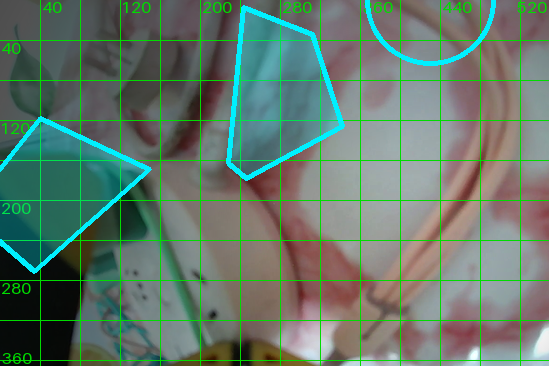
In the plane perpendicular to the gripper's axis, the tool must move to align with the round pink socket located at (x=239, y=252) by zero inches to the left and one inch up.
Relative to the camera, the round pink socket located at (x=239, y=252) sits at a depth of four inches.
